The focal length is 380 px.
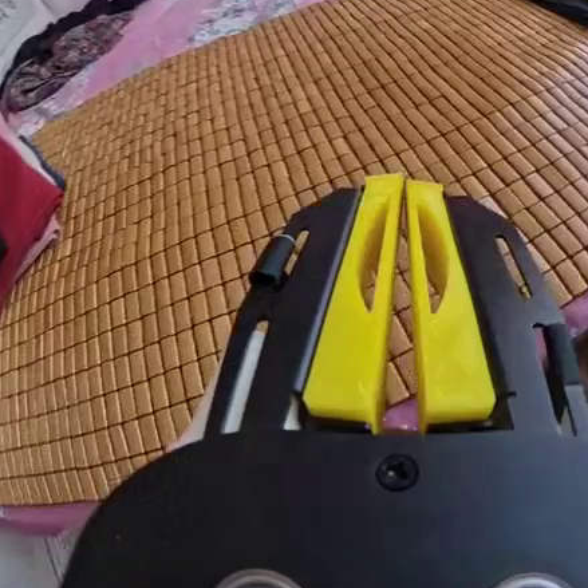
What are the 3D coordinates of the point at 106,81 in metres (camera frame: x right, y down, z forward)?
(-0.640, -0.599, 1.025)

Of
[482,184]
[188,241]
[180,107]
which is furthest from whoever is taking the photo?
[180,107]

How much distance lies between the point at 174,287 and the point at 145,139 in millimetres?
404

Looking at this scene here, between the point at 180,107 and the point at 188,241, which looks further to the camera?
the point at 180,107

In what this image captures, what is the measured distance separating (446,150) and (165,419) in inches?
22.39

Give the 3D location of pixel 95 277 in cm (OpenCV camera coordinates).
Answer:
(-35.4, -0.8, 65.3)

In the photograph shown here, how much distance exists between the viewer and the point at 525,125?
49.0cm

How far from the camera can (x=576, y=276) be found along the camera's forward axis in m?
0.387

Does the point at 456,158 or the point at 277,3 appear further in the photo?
the point at 277,3

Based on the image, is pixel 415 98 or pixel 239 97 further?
pixel 239 97

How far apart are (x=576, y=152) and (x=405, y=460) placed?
0.612 m

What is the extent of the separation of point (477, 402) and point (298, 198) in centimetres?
54.0

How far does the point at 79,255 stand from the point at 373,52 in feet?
2.413

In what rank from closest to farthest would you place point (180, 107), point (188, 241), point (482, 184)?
point (482, 184) → point (188, 241) → point (180, 107)

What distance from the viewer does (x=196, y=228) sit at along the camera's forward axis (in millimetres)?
619

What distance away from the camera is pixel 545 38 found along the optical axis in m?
0.552

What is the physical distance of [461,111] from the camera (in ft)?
1.787

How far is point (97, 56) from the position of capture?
114.8 centimetres

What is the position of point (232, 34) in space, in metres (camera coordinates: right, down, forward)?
(-0.221, -0.703, 0.911)

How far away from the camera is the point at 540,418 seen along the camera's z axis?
5.8 centimetres

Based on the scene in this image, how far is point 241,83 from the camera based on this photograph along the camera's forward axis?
77.1 cm

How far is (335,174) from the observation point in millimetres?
573

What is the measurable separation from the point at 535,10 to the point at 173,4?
1349 millimetres
